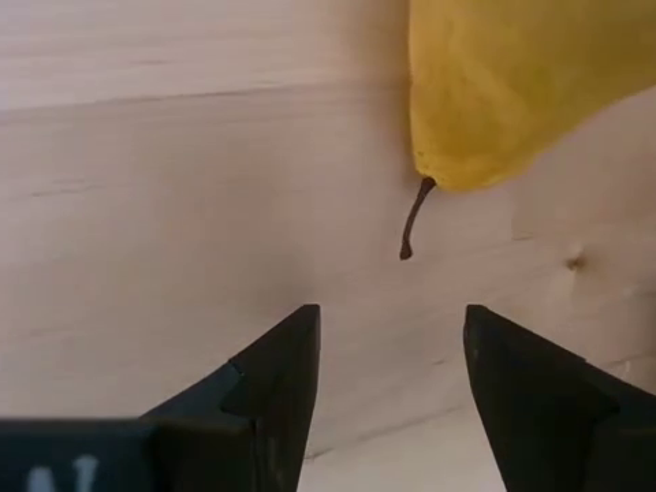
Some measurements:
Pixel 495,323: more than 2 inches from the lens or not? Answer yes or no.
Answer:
Yes
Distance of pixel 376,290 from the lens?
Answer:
11.7 centimetres
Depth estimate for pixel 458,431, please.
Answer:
13.0 centimetres
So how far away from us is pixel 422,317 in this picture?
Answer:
12.2 centimetres
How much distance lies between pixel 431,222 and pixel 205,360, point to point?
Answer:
6.8 centimetres
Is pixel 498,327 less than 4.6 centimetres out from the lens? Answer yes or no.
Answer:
No
